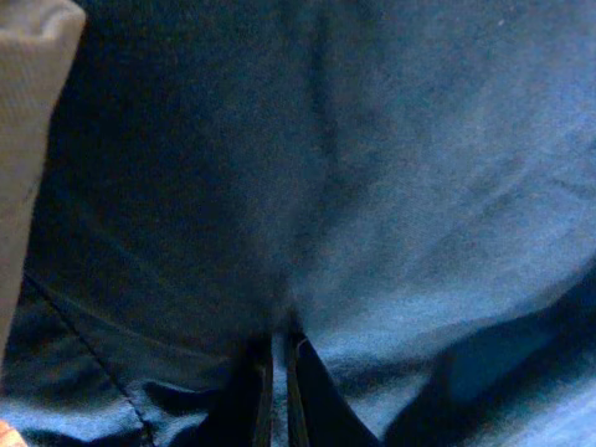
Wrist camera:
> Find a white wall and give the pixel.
I don't see any white wall in this image.
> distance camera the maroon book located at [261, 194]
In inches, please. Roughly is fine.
The camera can't see the maroon book from here.
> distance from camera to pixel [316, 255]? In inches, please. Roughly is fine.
4 inches or so.
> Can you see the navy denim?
yes
